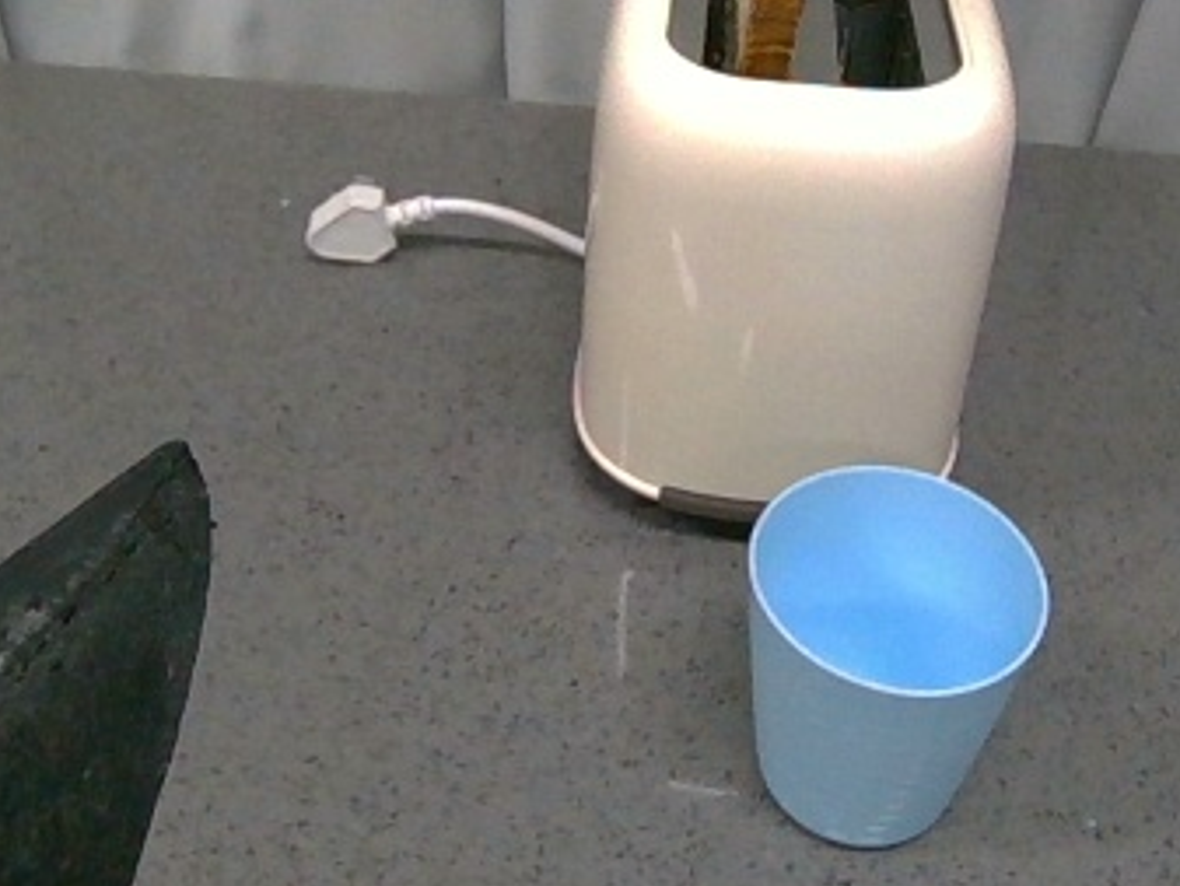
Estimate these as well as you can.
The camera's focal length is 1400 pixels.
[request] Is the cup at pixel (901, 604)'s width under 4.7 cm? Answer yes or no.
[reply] no
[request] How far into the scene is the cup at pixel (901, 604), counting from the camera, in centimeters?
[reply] 41.3 cm
